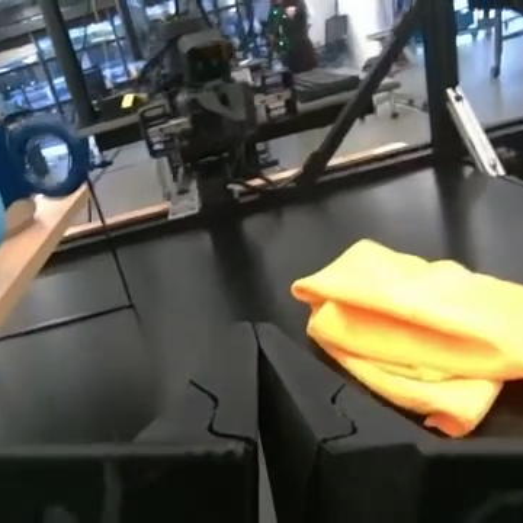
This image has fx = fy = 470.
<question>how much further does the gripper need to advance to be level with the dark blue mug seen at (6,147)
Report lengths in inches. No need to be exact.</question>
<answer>11 inches.</answer>
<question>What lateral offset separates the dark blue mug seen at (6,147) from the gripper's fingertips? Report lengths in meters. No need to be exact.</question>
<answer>Left: 0.17 meters.</answer>
